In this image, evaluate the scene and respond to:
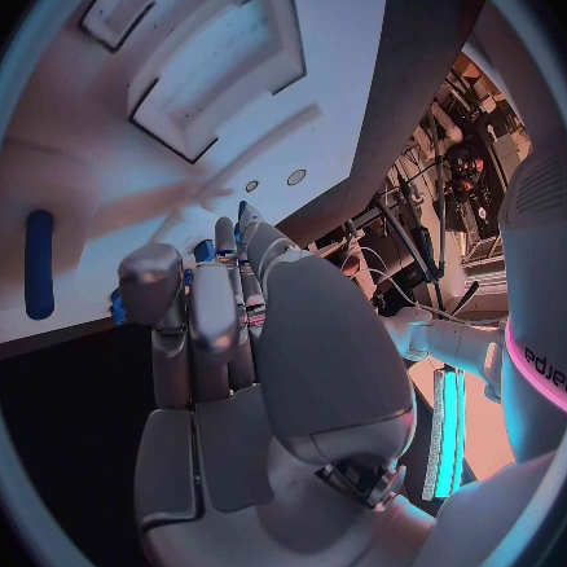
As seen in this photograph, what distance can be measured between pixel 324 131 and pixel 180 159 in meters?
0.117

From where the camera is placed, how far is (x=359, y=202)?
451 millimetres

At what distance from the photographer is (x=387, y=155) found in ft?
0.804

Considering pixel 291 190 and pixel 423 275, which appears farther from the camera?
pixel 423 275

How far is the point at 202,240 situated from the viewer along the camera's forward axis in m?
0.178

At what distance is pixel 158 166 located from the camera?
0.260 ft

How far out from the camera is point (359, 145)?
0.179m

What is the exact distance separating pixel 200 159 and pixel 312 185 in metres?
0.157

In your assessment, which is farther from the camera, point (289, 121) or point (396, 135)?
point (396, 135)

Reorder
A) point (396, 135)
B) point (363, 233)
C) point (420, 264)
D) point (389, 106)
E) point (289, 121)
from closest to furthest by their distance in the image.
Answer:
point (289, 121) → point (389, 106) → point (396, 135) → point (420, 264) → point (363, 233)

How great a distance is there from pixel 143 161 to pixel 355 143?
0.205 meters

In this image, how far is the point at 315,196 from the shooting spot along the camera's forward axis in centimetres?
25.5

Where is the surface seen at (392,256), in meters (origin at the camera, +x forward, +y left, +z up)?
(1.377, -0.980, 0.187)

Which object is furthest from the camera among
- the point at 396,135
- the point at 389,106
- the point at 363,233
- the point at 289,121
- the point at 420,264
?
the point at 363,233

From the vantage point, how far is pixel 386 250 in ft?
4.573

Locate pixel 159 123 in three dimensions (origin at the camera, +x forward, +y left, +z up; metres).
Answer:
(0.047, 0.048, 0.050)

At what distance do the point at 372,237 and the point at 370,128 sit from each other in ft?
4.856

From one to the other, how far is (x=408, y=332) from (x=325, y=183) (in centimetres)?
35.3

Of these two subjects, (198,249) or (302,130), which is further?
(198,249)

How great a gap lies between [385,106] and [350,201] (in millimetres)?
274

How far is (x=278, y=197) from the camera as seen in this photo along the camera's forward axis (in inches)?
7.47

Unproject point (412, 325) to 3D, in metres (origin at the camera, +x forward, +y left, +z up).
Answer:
(0.363, -0.322, -0.086)

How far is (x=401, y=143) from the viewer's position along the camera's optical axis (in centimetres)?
21.6
